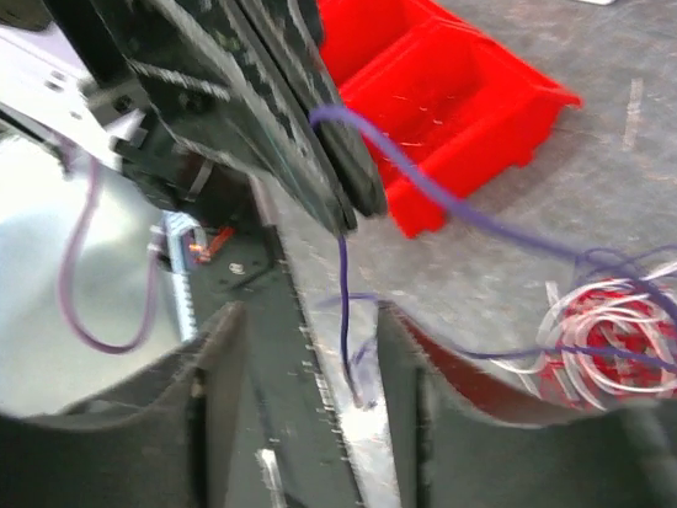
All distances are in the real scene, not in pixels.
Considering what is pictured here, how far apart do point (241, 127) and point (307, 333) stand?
324 mm

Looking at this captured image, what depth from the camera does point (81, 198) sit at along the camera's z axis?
66.7 centimetres

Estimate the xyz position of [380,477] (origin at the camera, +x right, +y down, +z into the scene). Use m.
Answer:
(0.031, 0.162, 0.347)

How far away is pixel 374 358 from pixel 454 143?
17.6 cm

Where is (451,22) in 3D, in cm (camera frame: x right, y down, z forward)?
(9.7, -19.9, 41.8)

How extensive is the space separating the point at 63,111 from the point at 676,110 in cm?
47.6

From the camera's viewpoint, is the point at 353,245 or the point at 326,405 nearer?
the point at 326,405

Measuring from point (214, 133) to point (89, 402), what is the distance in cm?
7.7

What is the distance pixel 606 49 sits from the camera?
41.9 centimetres

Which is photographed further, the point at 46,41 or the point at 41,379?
the point at 41,379

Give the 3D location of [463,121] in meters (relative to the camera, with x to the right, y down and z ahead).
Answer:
(0.114, -0.121, 0.444)

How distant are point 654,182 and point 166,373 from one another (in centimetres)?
38.0

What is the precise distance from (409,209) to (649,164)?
0.178 meters

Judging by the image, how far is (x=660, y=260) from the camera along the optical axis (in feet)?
1.093

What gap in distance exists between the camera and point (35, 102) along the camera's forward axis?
36.9 cm

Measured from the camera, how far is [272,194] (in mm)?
513

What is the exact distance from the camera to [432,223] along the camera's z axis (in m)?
0.403

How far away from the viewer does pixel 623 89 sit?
39.7cm

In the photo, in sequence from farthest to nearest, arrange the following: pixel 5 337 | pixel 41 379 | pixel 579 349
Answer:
pixel 5 337 → pixel 41 379 → pixel 579 349

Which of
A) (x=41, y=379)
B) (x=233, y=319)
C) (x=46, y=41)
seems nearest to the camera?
(x=233, y=319)

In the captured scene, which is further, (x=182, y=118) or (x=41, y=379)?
(x=41, y=379)

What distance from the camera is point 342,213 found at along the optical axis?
0.107 metres

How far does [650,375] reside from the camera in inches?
11.53
